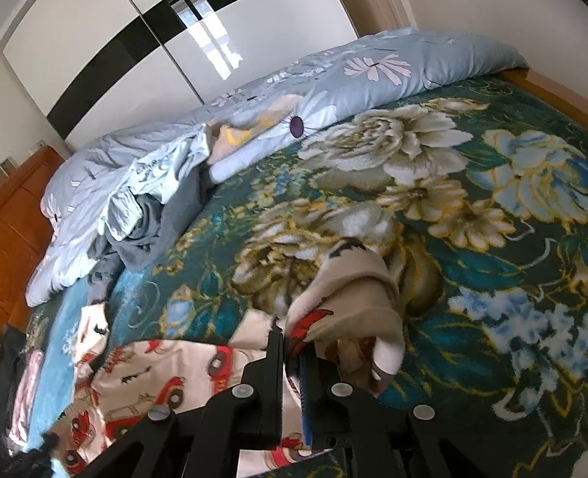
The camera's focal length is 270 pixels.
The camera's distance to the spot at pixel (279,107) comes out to 47.7 cm.
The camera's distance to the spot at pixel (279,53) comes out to 130.3 cm.
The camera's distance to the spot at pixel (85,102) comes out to 123.7 cm.
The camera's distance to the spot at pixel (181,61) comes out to 124.3 cm.
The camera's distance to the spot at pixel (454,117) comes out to 33.4 cm.
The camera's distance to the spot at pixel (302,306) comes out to 12.3 cm.
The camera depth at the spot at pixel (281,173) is 42.0 cm.
